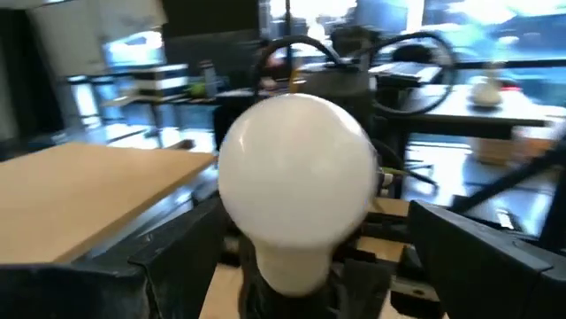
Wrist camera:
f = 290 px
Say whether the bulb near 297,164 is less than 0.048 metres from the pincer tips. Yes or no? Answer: yes
